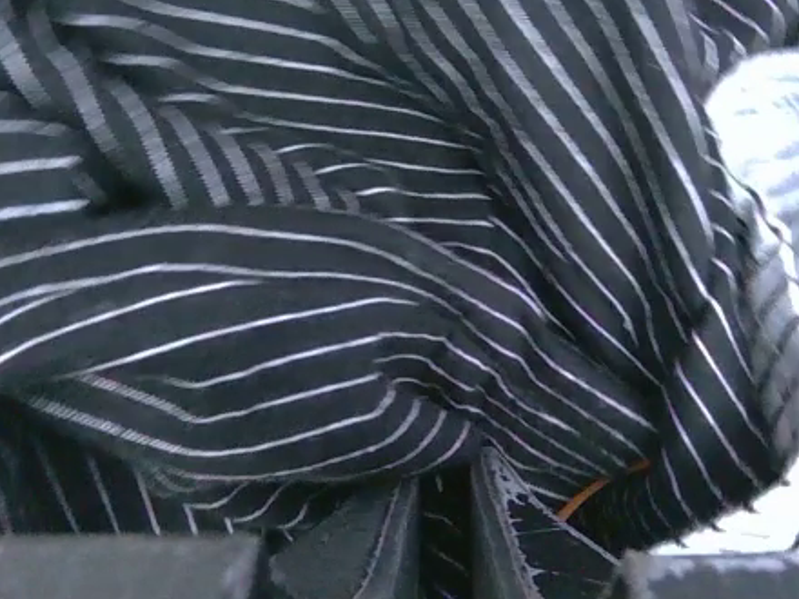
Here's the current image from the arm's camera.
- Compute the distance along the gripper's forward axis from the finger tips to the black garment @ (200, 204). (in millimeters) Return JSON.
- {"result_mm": 6}
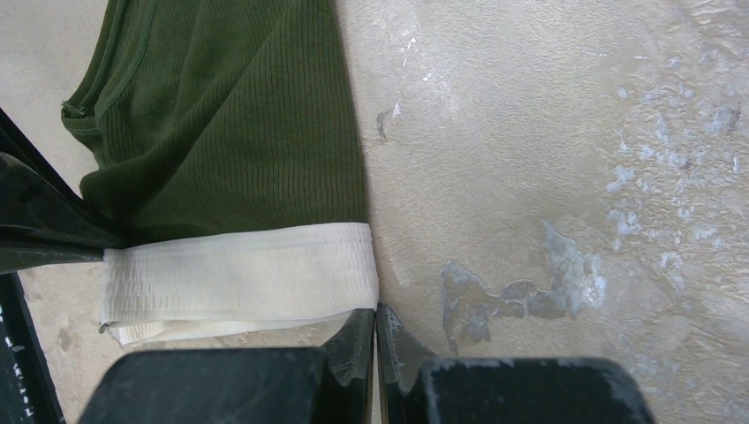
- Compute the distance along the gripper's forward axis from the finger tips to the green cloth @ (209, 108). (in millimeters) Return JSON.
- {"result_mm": 80}
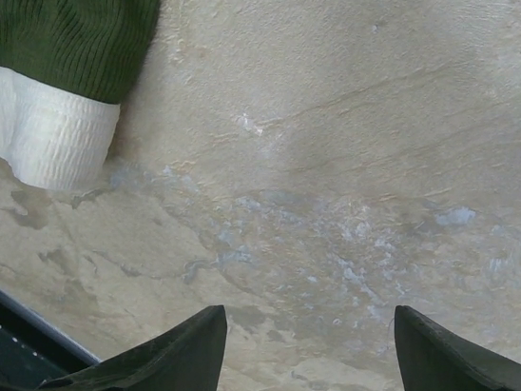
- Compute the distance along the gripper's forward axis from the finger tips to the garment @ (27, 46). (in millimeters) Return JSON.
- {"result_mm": 63}
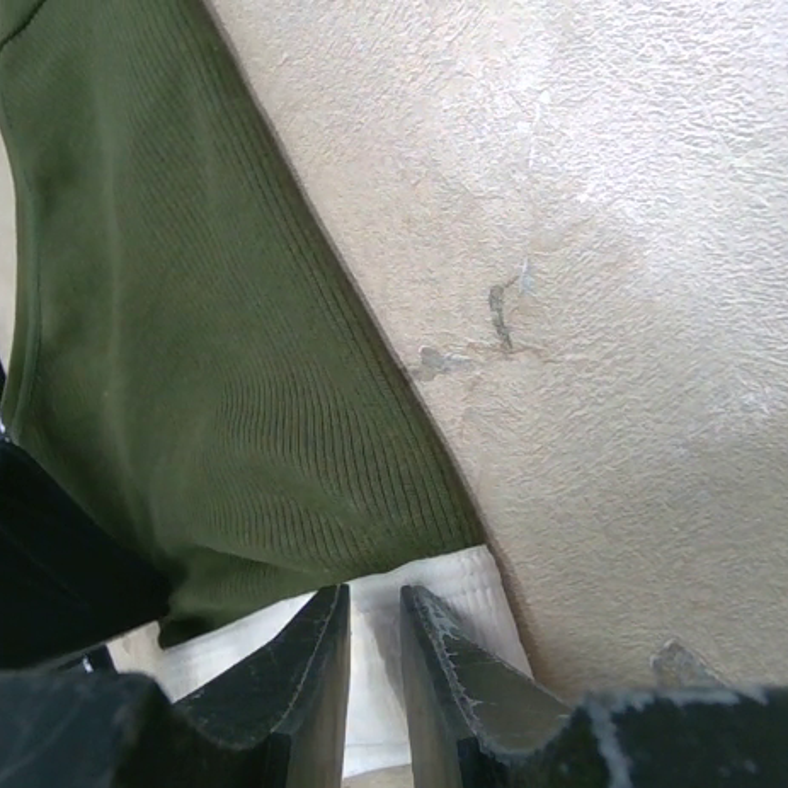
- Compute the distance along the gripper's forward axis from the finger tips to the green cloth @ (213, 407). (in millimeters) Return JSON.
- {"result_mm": 63}
